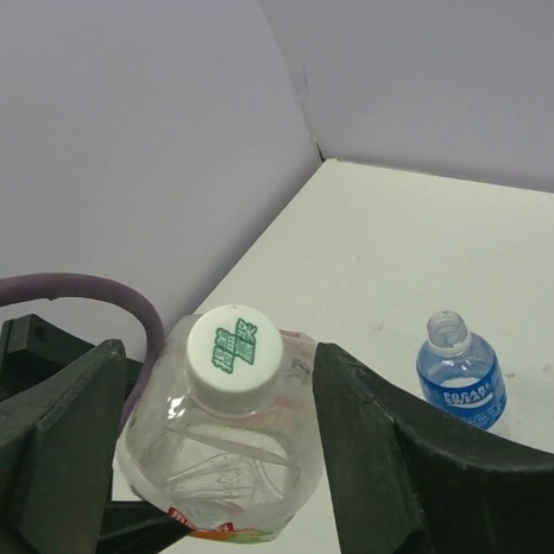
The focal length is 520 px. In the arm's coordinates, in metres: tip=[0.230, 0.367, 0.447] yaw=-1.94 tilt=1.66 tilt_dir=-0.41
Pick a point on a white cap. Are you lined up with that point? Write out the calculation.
White cap: pixel (233, 344)
Going straight down, the gripper lands at: (223, 355)
Error right in the image ≈ 0.003 m
Error up in the image ≈ 0.003 m
Image right, in the arm's axes = (cos(yaw), sin(yaw)) = (cos(-1.94), sin(-1.94)) = (-0.361, -0.933)
Image up, in the arm's axes = (-sin(yaw), cos(yaw)) = (0.933, -0.361)
Move = error right · image right + error up · image up = 0.003 · (-0.361, -0.933) + 0.003 · (0.933, -0.361) = (0.002, -0.004) m
Goal = tip + move = (0.230, 0.367) + (0.002, -0.004) = (0.232, 0.363) m
Length of the move = √(0.002² + (-0.004)²) = 0.004 m
Lined up (within 0.02 m)? 0.004 < 0.02, so yes
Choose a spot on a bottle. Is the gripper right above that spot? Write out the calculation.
Bottle: pixel (219, 452)
Going straight down, the gripper lands at: (223, 355)
Error right in the image ≈ -0.020 m
Error up in the image ≈ -0.008 m
Image right, in the arm's axes = (cos(yaw), sin(yaw)) = (cos(-1.94), sin(-1.94)) = (-0.361, -0.933)
Image up, in the arm's axes = (-sin(yaw), cos(yaw)) = (0.933, -0.361)
Move = error right · image right + error up · image up = -0.020 · (-0.361, -0.933) + (-0.008) · (0.933, -0.361) = (0.000, 0.022) m
Goal = tip + move = (0.230, 0.367) + (0.000, 0.022) = (0.230, 0.389) m
Length of the move = √(0.000² + 0.022²) = 0.022 m
Lined up (within 0.02 m)? 0.022 ≥ 0.02, so no
